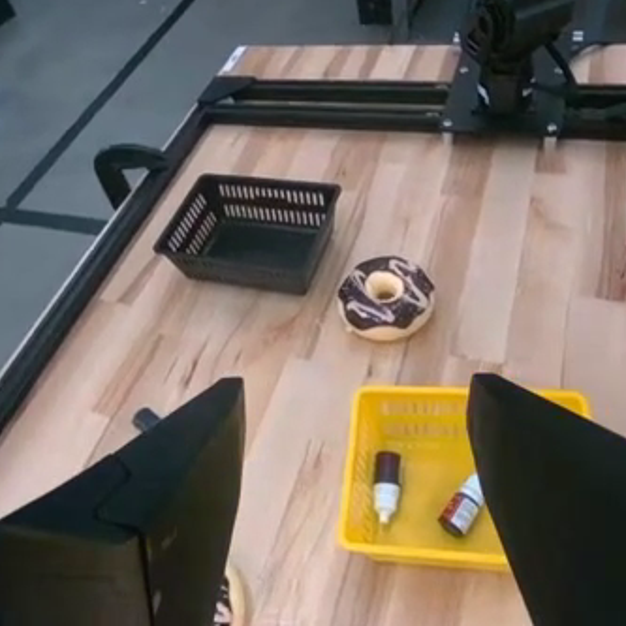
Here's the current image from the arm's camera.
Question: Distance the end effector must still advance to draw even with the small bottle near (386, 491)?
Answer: Only counting the approach direction, the small bottle near (386, 491) is forward of the fingertip plane by 25.1 cm.

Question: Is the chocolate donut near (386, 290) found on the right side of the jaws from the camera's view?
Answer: Yes.

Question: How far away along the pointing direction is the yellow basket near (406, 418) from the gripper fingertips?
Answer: The axial distance from the jaws to the yellow basket near (406, 418) is 28.9 cm.

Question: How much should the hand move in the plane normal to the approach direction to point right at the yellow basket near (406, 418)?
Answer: Lining up the fingers on the yellow basket near (406, 418) means moving them 6.0 cm right and 18.1 cm down.

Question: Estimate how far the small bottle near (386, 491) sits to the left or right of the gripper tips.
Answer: The side offset from the fingertips to the small bottle near (386, 491) works out to 4.3 cm right.

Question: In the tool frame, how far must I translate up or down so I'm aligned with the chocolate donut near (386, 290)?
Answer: The up/down move of the end effector in its own frame that lines it up with the chocolate donut near (386, 290) is 12.3 cm down.

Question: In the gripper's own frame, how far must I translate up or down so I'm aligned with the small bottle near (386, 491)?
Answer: For the arm to point straight at the small bottle near (386, 491), its up/down shift in the end effector's frame is 21.6 cm down.

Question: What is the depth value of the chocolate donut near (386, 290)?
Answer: The camera sees the chocolate donut near (386, 290) at a depth of 53.0 cm.

